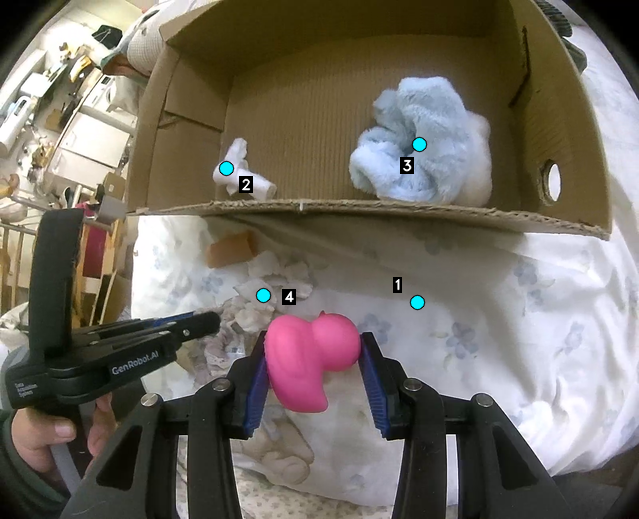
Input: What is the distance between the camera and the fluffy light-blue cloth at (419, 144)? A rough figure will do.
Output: About 106 millimeters.
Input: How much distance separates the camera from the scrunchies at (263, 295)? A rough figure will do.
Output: The depth is 158 millimeters.
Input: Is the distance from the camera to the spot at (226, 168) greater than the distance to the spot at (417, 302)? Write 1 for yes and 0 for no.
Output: 1
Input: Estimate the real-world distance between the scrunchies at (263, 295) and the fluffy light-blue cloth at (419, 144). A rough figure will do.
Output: ~131 millimeters
